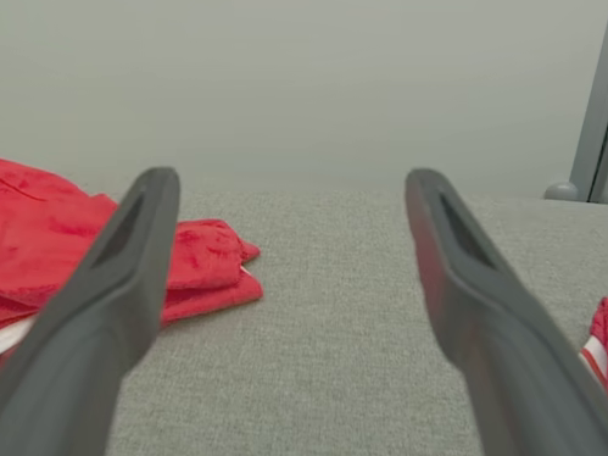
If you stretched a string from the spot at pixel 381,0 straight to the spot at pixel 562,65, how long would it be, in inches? 8.8 inches
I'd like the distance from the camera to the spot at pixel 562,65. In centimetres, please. 67.1 centimetres
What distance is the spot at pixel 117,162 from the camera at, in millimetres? 818 millimetres
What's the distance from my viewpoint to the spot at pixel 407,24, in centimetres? 67.0 centimetres
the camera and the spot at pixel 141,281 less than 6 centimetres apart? no
